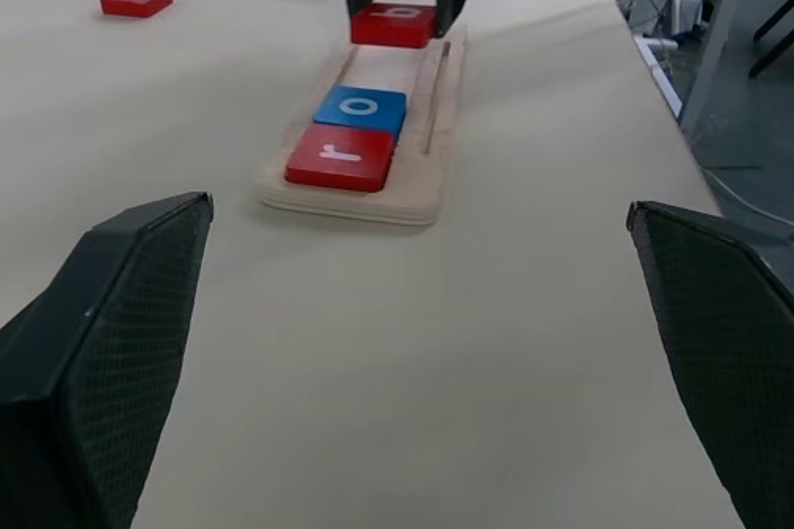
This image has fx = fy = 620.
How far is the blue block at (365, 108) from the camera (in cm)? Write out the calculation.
True size ≈ 3.2 cm
Opposite edges: (326, 100), (404, 117)
Apparent size = √((404 - 326)² + (117 - 100)²) = 80 px
Depth = focal length × true size / apparent size = 620 × 3.2 / 80 = 24.8 cm
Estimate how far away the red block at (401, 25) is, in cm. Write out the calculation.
True size ≈ 3.4 cm
Opposite edges: (352, 23), (433, 27)
Apparent size = √((433 - 352)² + (27 - 23)²) = 81 px
Depth = focal length × true size / apparent size = 620 × 3.4 / 81 = 26.0 cm
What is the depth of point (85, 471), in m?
0.061
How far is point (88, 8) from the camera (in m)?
0.367
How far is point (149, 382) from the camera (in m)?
0.074
